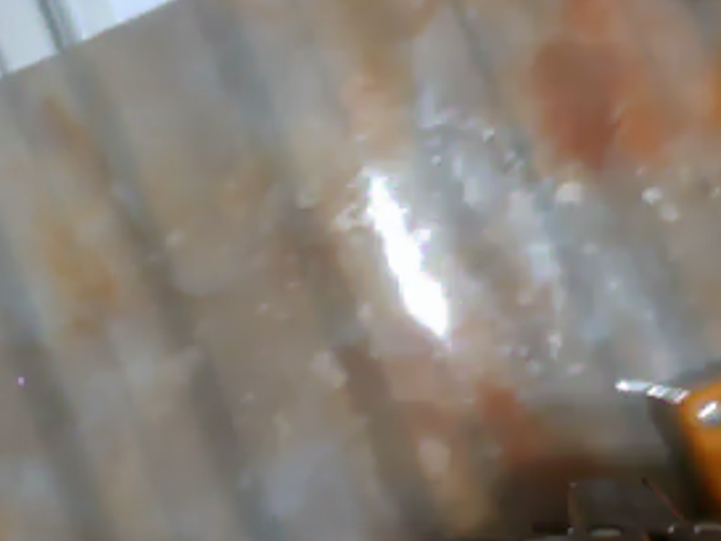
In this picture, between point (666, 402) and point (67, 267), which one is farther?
point (67, 267)

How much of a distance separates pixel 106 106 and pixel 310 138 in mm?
63

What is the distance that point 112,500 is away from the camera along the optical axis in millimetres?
358

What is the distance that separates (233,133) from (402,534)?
12.9 centimetres

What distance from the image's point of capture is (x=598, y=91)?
0.350 m

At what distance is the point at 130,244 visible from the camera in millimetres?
363

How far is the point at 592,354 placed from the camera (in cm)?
34.6

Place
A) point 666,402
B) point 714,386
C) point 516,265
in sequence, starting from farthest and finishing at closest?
point 516,265
point 666,402
point 714,386

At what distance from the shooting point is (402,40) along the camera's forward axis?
1.174 feet

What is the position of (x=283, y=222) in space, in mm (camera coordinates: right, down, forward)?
(-23, -14, 358)

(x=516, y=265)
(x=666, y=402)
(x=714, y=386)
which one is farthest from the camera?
(x=516, y=265)

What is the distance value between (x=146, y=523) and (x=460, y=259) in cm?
12.0

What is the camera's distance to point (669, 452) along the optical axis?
0.342 metres

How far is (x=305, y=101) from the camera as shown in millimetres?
360

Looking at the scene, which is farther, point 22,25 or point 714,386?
point 22,25

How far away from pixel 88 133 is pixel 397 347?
11.4 centimetres

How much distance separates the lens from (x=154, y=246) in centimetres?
36.2

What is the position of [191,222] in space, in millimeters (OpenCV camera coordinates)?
(-51, -14, 361)

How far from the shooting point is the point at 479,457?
0.348m

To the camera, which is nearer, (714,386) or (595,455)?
(714,386)

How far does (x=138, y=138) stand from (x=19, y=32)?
51mm

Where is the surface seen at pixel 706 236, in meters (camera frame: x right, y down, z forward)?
(0.101, -0.010, 0.345)

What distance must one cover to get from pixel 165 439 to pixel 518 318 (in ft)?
0.362
